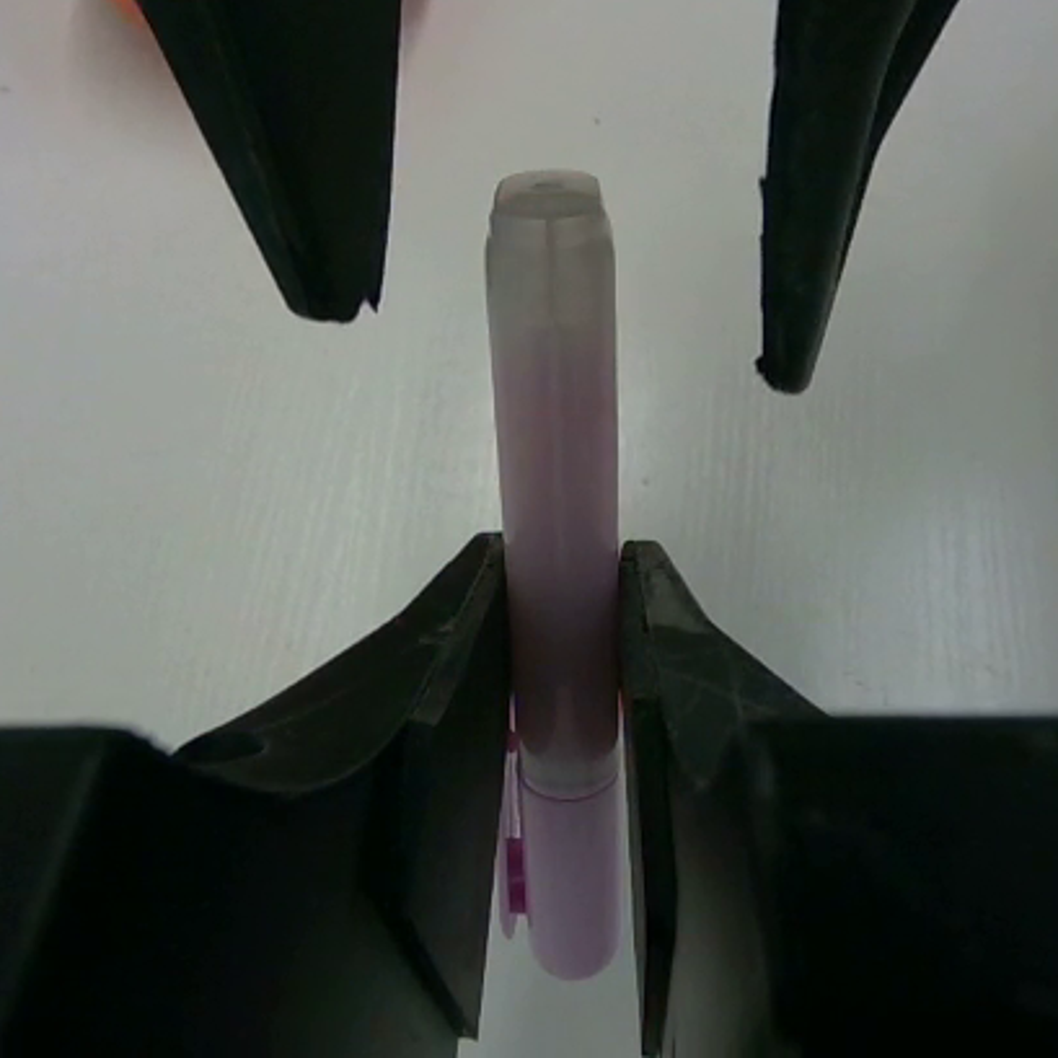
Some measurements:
<question>Not the length, the width: how wide is the lilac highlighter at [549, 228] (centimetres)? Just the number.</question>
<answer>1.3</answer>
